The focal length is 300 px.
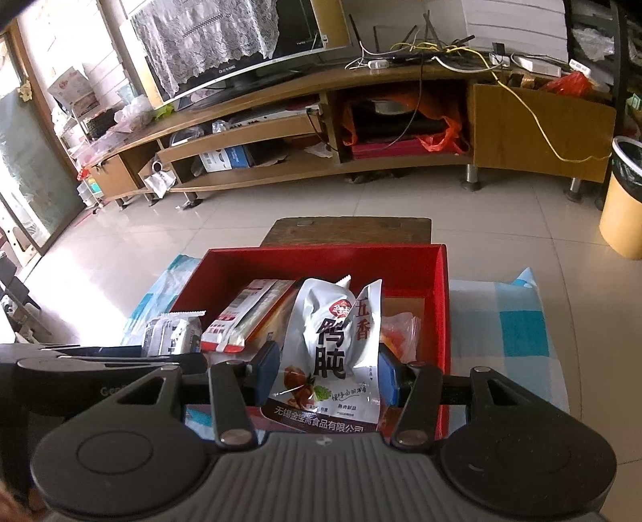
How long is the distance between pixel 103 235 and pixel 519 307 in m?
1.899

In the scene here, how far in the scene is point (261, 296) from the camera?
12.63 inches

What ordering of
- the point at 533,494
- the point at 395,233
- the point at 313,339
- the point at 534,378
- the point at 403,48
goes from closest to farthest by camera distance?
the point at 533,494 → the point at 313,339 → the point at 534,378 → the point at 395,233 → the point at 403,48

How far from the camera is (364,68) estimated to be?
27.80 inches

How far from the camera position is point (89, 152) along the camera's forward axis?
113.1 cm

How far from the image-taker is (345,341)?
13.8cm

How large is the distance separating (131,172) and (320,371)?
5.111 ft

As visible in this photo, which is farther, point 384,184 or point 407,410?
point 384,184

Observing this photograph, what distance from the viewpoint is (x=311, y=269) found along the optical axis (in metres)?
0.339

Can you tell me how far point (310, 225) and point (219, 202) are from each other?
80.7 cm

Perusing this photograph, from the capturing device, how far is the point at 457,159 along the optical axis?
29.19 inches

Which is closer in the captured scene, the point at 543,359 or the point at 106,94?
the point at 543,359

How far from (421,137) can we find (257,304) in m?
0.697

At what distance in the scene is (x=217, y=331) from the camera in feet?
0.910

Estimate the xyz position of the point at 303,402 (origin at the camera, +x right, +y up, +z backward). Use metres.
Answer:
(-0.009, -0.058, -0.133)

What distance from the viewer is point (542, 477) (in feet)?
0.117

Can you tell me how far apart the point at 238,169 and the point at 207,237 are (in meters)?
0.283

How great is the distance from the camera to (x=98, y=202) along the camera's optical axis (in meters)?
1.747

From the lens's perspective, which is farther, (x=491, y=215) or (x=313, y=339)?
(x=491, y=215)

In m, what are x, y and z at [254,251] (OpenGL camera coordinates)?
(-0.081, 0.032, -0.344)

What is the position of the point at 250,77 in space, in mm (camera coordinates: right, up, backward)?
(-281, 781, -945)

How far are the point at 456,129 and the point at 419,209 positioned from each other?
0.857ft

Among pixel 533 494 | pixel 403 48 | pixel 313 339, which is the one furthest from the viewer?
pixel 403 48
